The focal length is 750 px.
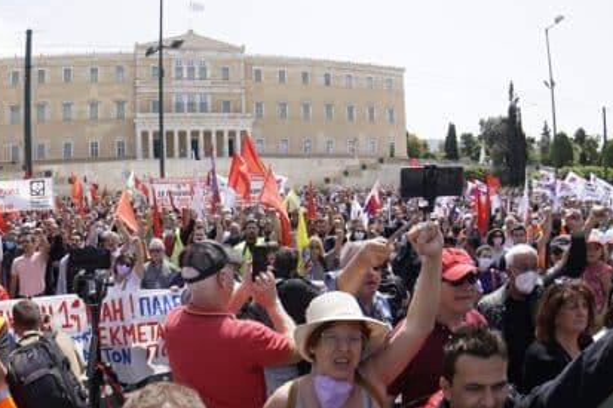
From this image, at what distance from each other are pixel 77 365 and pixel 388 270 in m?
3.67

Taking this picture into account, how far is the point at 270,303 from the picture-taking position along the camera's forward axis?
3.47 m

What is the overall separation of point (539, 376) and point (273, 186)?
9077 mm

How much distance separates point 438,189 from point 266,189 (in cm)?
797

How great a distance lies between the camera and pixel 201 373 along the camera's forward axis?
123 inches

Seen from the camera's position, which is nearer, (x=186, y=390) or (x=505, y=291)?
(x=186, y=390)

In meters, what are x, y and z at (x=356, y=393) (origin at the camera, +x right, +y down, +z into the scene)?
(0.17, 0.64, 2.54)

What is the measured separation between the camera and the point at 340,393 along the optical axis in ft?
8.16

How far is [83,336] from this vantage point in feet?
20.6

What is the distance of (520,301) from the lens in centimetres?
443

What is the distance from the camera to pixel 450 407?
2.30 m

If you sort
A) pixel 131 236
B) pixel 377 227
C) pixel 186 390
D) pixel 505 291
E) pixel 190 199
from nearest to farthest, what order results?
pixel 186 390 → pixel 505 291 → pixel 131 236 → pixel 377 227 → pixel 190 199

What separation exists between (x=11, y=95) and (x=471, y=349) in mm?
74885

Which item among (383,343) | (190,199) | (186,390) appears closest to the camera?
(186,390)

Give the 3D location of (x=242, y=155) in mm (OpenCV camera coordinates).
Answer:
(-1407, -1061, 16441)

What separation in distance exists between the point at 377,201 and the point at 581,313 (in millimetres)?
13709

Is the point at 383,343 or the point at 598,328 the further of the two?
the point at 598,328

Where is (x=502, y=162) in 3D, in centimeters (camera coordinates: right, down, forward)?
(1657, -346, 6612)

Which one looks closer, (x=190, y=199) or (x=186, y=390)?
(x=186, y=390)

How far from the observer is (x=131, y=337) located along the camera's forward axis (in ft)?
20.8

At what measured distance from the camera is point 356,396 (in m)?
2.53

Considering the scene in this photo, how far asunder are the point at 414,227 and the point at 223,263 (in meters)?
0.92

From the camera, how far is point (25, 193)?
14.4m
